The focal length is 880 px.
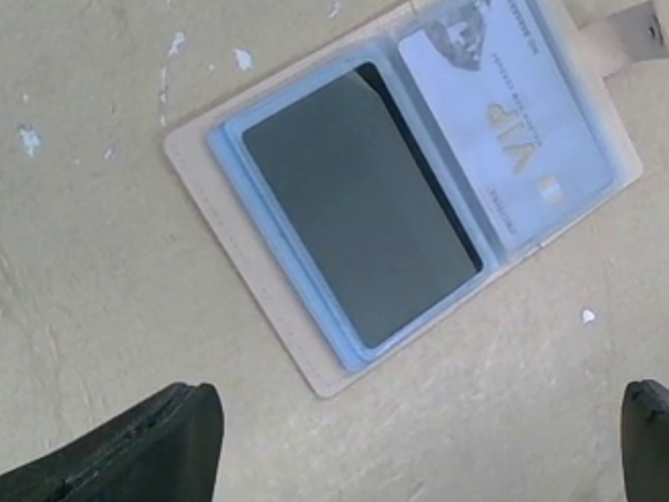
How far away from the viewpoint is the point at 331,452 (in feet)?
1.027

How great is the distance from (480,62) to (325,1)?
0.059 metres

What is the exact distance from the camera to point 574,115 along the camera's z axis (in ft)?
1.066

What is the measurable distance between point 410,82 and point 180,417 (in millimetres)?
205

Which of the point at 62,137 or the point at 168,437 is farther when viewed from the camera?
the point at 62,137

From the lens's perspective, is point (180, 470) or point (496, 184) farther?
point (496, 184)

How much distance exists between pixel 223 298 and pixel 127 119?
0.065 meters

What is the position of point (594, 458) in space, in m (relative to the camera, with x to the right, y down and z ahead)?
(0.106, 0.084, 0.345)

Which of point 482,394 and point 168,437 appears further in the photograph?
point 482,394

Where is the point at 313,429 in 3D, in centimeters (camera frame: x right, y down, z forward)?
(-0.6, 6.2, 31.1)

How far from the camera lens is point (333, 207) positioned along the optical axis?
0.987 ft

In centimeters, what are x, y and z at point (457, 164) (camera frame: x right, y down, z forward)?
(4.5, -3.1, 31.4)

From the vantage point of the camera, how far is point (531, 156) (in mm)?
321

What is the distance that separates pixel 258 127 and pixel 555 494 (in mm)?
184

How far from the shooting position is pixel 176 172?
294 millimetres

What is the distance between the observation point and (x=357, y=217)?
303mm

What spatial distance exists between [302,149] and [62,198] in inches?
2.99

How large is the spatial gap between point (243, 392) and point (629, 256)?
163 mm

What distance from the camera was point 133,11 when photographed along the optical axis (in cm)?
28.9

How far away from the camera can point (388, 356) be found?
31.7cm

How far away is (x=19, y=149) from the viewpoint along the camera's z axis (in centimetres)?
28.1

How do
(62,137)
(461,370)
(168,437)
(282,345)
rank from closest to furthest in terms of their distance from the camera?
(168,437) < (62,137) < (282,345) < (461,370)

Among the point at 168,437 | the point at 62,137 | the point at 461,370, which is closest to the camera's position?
the point at 168,437
